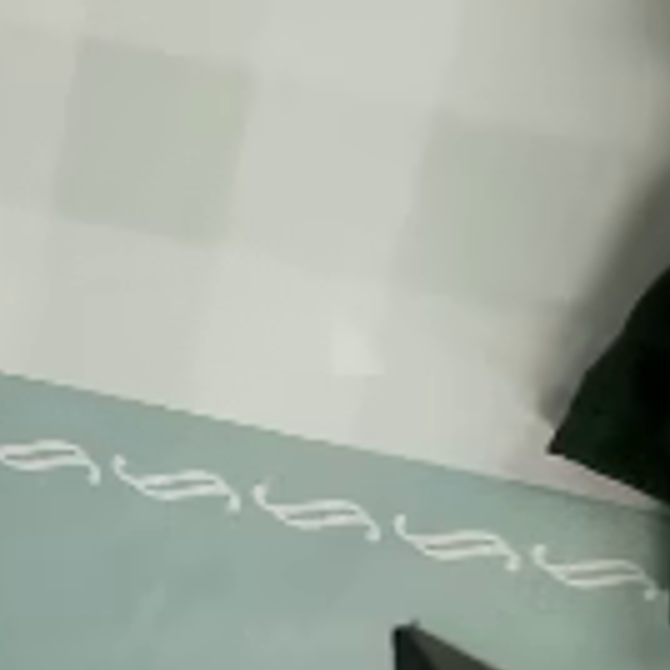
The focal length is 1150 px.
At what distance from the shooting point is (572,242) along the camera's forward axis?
27.7 cm

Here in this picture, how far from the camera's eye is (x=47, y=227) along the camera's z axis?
265 millimetres

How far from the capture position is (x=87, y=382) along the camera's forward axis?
0.913ft

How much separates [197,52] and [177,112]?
0.01 metres

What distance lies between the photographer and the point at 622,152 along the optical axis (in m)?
0.27

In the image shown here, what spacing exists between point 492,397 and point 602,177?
0.06 metres

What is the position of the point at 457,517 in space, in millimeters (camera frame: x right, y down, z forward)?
(31, 47, 298)

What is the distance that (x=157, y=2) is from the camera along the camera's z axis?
0.25 meters

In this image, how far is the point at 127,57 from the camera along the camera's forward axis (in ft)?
0.84

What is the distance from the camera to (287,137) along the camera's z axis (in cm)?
26.4

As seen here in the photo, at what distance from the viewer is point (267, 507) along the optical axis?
293 mm

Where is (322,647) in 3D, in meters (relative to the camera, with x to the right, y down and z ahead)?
(-0.003, 0.085, 0.307)

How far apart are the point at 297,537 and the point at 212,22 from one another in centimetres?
12.8

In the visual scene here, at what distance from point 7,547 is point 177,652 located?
0.180 feet

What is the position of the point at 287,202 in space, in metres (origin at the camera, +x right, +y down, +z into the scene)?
(-0.011, -0.030, 0.268)

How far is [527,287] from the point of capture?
0.28m

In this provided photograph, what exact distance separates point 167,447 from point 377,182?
0.08 metres

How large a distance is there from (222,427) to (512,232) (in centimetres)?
8.3
